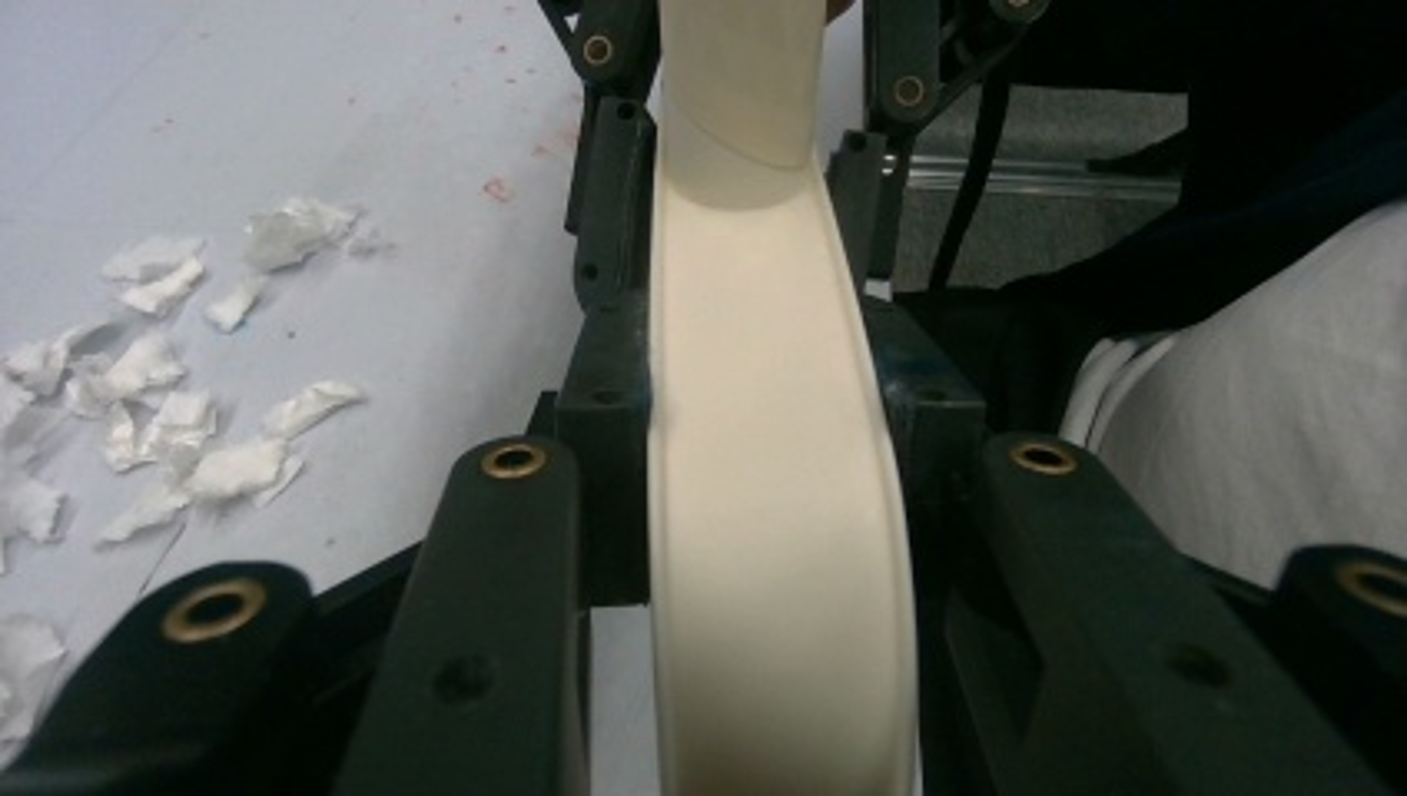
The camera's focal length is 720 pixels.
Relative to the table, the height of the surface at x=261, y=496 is 0.0 in.
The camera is 7.4 in above the table.
